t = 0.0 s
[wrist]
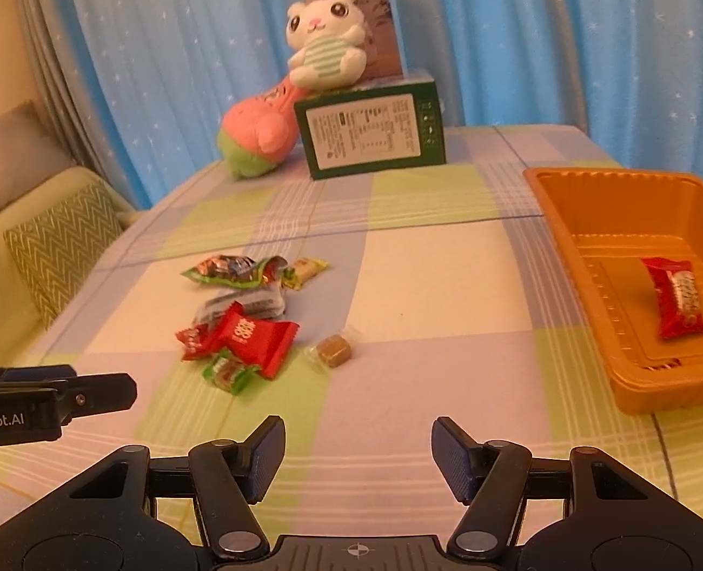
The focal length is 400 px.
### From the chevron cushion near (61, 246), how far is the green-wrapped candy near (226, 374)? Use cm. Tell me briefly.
I'd say 112 cm.

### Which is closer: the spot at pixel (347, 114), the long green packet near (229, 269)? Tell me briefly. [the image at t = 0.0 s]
The closer one is the long green packet near (229, 269).

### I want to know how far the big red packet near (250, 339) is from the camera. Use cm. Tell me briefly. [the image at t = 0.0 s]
30 cm.

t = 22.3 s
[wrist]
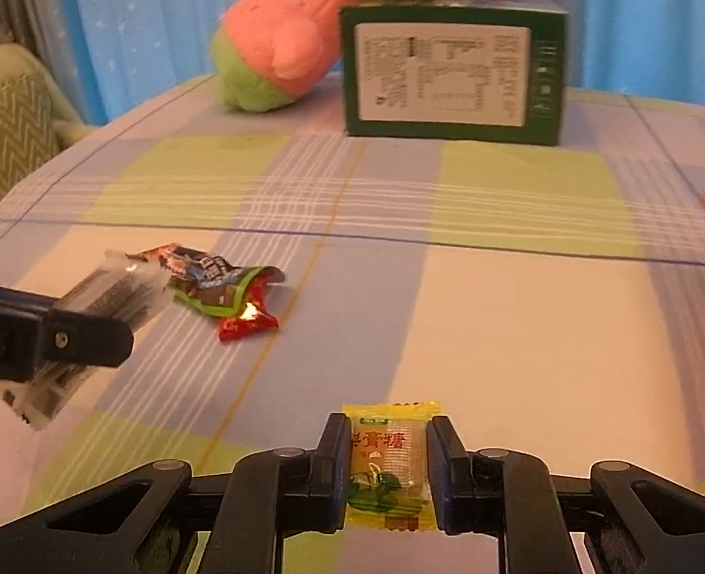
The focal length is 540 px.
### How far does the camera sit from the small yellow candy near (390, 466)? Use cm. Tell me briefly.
The small yellow candy near (390, 466) sits about 13 cm away.

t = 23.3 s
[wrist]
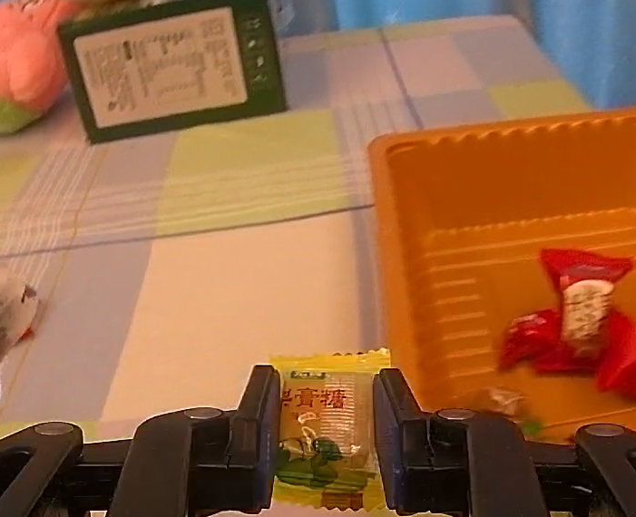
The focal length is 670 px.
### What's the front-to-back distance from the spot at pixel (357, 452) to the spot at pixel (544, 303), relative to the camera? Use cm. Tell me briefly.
Roughly 25 cm farther from the camera.

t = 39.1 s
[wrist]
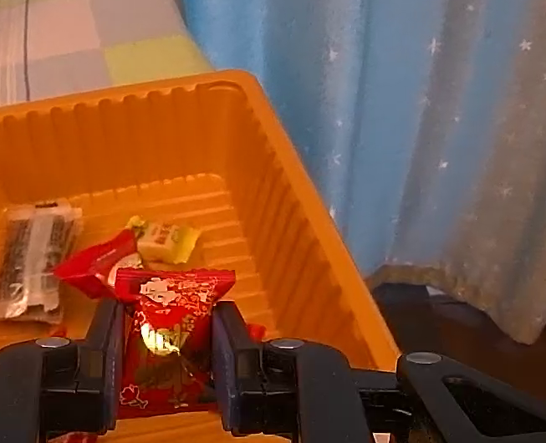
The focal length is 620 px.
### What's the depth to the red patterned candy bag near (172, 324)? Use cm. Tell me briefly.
Estimated at 14 cm.

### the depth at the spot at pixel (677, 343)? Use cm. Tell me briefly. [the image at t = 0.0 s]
Estimated at 23 cm.

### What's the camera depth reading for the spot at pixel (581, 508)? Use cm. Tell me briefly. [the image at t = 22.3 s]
Somewhere near 8 cm.

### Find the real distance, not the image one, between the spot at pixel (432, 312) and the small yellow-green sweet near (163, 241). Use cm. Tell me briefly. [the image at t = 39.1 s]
It's about 104 cm.

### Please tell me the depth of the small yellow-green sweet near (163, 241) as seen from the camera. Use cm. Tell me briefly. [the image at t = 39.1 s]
Approximately 36 cm.

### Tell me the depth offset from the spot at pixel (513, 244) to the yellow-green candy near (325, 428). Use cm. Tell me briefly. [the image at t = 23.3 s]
Depth difference is -30 cm.

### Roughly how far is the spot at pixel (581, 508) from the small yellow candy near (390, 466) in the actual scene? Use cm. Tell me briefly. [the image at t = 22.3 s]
approx 6 cm

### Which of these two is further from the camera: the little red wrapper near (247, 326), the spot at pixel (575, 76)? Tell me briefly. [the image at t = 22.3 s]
That would be the spot at pixel (575, 76).

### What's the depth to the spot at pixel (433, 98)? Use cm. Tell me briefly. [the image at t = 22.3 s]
Roughly 47 cm from the viewpoint.

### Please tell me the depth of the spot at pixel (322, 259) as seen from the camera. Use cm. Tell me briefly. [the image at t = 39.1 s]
Its depth is about 29 cm.

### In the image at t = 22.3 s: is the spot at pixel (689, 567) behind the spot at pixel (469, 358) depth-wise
No.

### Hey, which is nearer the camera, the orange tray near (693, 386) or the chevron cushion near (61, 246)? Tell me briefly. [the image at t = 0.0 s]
Closer: the orange tray

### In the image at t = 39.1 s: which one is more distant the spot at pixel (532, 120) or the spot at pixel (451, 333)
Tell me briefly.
The spot at pixel (451, 333), I'd say.

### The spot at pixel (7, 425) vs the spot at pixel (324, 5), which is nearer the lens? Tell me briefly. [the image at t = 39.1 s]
The spot at pixel (7, 425).

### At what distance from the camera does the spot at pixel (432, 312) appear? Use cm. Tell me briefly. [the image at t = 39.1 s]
The spot at pixel (432, 312) sits about 130 cm away.

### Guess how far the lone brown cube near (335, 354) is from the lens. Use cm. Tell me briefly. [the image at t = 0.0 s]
It's about 28 cm away.

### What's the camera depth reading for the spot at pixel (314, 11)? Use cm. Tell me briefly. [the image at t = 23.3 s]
It's about 83 cm away.

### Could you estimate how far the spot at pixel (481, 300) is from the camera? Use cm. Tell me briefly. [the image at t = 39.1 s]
It's about 126 cm away.

